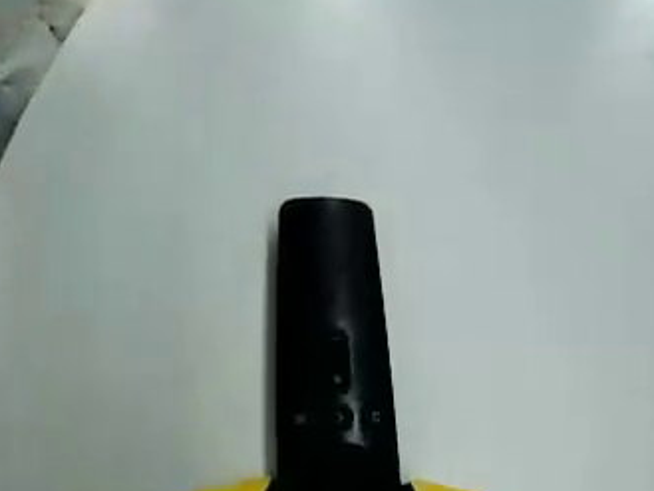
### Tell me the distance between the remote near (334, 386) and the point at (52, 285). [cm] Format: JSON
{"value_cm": 13.3}

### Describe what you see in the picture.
A black remote control lies on a smooth white surface with a curved edge, with bits of yellow showing at the bottom of the view.

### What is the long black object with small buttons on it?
A remote control.

